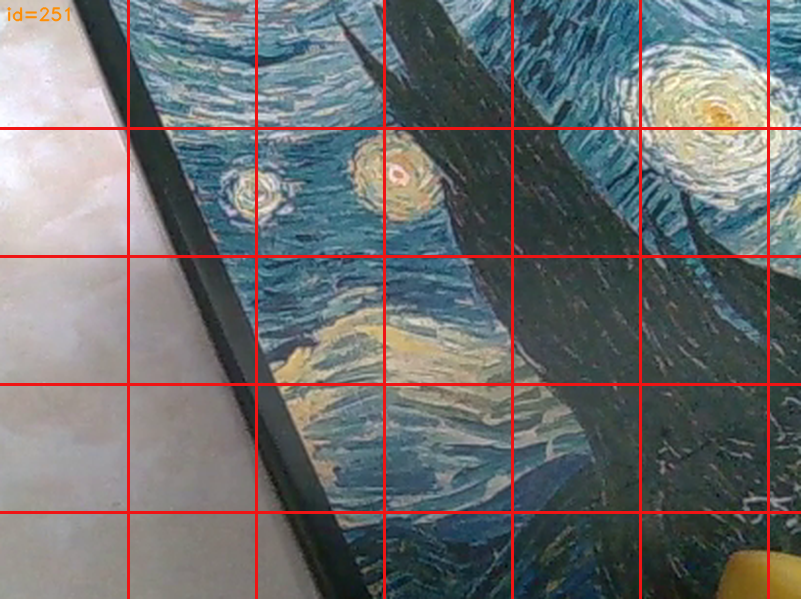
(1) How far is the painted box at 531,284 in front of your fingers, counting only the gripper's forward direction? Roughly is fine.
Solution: The painted box at 531,284 is 3 centimetres ahead.
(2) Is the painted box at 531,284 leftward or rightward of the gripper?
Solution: From what I can see, right.
